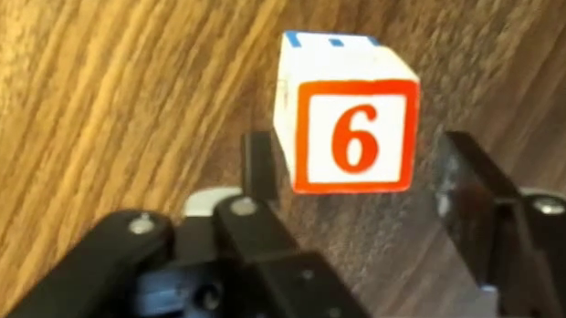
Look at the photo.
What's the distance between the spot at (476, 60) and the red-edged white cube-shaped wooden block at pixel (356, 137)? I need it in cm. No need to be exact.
8
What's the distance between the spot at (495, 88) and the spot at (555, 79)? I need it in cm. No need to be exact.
2
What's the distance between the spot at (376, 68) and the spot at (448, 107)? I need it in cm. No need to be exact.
7
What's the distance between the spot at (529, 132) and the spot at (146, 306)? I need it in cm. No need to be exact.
16
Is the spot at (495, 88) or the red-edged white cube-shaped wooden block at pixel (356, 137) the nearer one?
red-edged white cube-shaped wooden block at pixel (356, 137)
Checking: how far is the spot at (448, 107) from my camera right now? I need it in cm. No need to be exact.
23
